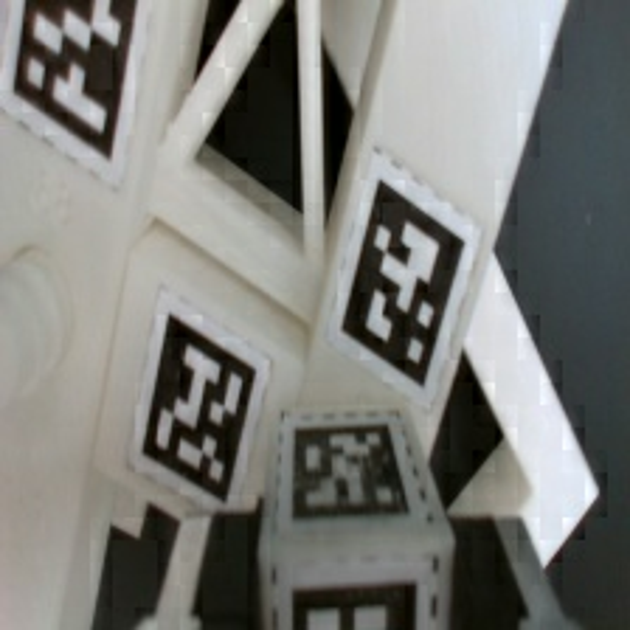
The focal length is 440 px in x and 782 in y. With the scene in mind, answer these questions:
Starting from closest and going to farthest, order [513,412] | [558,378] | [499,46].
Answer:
[499,46], [513,412], [558,378]

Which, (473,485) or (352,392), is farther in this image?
(473,485)

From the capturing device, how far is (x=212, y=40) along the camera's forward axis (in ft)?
0.593

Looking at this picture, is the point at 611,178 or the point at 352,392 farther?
the point at 611,178

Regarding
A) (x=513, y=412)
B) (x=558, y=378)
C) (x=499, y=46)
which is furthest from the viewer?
(x=558, y=378)

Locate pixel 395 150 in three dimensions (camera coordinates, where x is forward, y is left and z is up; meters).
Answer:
(0.114, -0.019, 0.023)

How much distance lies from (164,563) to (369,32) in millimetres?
169

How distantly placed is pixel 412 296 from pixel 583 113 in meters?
0.117

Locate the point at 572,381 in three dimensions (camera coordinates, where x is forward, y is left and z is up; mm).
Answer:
(204, -116, -18)

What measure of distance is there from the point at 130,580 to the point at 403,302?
0.564 ft

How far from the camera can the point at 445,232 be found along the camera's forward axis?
0.385 feet

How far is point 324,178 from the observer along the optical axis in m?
0.190

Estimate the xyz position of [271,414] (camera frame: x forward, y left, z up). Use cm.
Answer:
(12.5, 1.4, -1.7)

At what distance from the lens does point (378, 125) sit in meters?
0.114

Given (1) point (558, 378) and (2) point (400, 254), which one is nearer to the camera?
(2) point (400, 254)

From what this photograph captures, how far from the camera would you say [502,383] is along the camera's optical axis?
0.565 ft

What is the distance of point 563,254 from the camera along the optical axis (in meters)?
0.195

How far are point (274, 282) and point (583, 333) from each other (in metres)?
0.151

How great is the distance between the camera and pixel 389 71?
0.111 metres

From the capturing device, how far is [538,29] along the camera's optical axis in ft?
0.362

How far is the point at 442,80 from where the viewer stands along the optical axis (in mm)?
112

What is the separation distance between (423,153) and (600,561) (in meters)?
0.179
